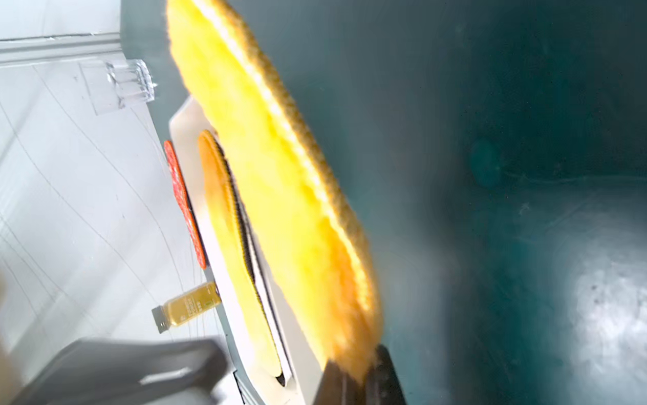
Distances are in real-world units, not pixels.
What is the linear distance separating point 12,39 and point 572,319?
0.899m

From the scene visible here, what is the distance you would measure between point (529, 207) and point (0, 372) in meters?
0.219

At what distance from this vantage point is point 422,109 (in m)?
0.128

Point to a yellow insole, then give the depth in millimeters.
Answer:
(275, 173), 91 millimeters

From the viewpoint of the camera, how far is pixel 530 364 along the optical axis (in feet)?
0.402

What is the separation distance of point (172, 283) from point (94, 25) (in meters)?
0.522

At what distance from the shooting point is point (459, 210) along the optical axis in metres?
0.128

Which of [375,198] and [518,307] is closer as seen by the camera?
[518,307]

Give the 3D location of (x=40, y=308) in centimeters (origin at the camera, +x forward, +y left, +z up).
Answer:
(72.7, 54.9, -18.9)

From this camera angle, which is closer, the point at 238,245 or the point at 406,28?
the point at 406,28

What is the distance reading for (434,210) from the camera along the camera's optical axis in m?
0.138

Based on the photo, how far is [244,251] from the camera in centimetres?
29.3

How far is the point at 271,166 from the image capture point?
0.091 meters

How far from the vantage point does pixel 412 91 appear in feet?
0.424

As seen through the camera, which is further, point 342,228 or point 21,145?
point 21,145

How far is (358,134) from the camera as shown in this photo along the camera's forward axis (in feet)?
0.541

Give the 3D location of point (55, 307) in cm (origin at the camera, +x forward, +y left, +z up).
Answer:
(73.6, 52.8, -19.1)

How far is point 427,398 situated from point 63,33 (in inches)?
33.25
